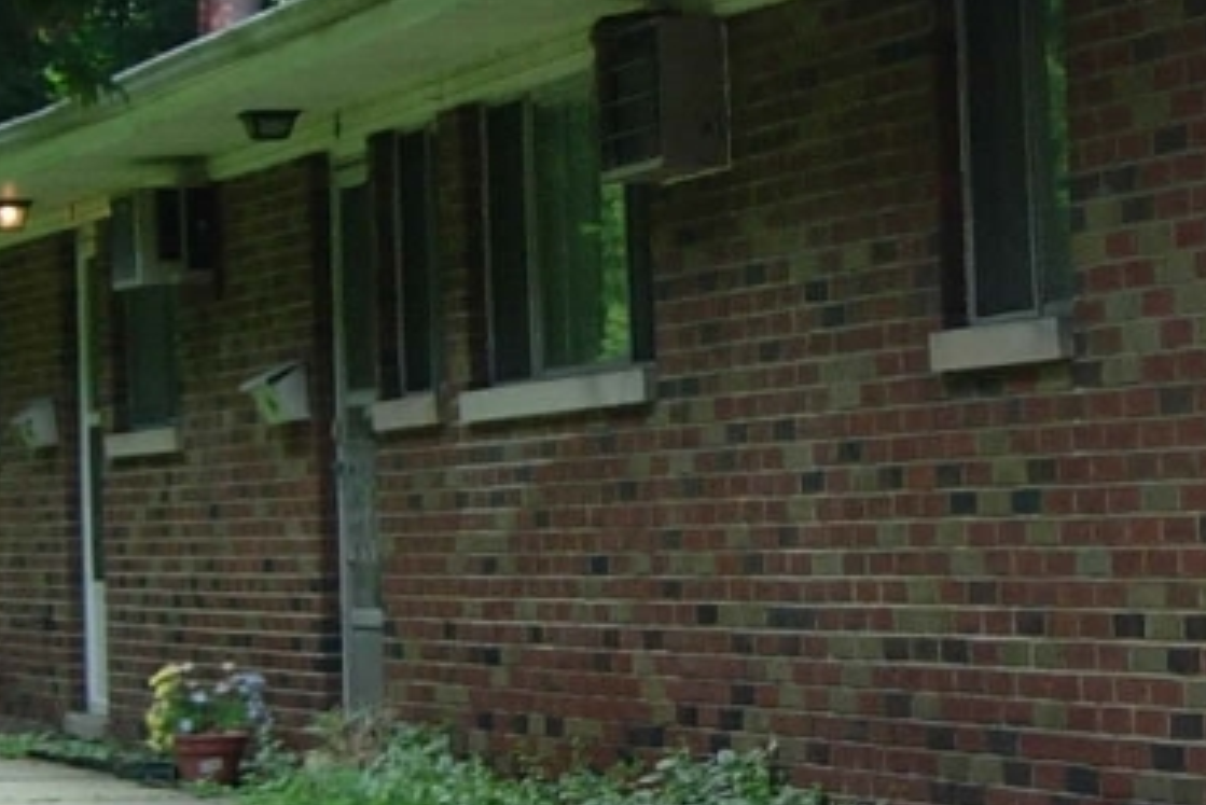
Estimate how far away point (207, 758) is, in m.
15.46
